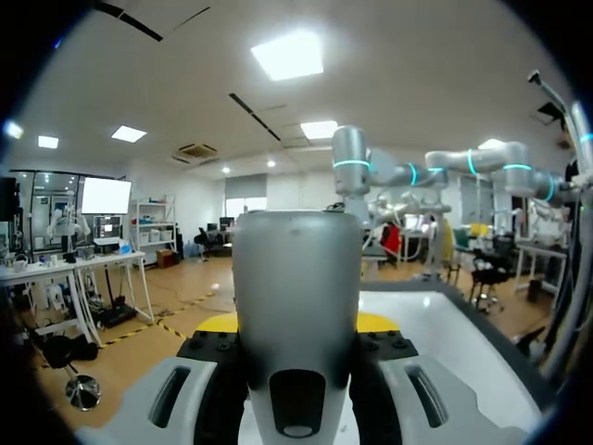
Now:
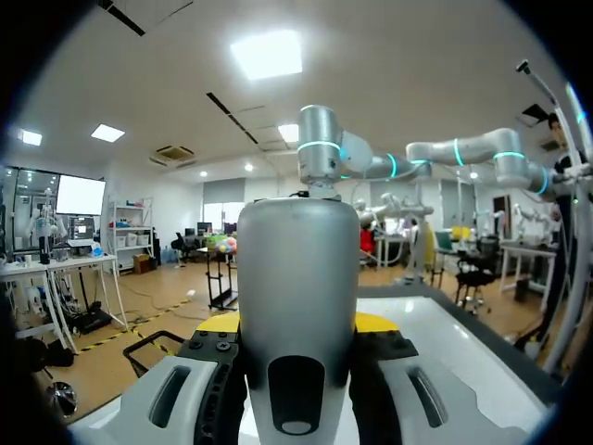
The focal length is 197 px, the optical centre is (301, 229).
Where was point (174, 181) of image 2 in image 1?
[196, 177]
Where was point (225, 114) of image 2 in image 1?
[248, 113]
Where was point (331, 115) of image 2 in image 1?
[361, 135]
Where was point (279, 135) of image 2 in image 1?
[301, 132]
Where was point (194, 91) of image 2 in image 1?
[215, 92]
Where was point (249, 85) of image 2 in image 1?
[271, 86]
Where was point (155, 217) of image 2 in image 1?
[177, 213]
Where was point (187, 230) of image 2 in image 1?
[209, 225]
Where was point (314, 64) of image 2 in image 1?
[334, 66]
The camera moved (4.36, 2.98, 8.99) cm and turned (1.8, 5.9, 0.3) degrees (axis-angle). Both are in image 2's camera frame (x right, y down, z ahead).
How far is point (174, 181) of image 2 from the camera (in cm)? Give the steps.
In image 1: (196, 177)
Lens distortion: too large to triangulate
Depth by eye ≈ 458.7 cm
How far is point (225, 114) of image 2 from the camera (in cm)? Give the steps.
In image 1: (248, 113)
Lens distortion: too large to triangulate
Depth by eye ≈ 233.8 cm
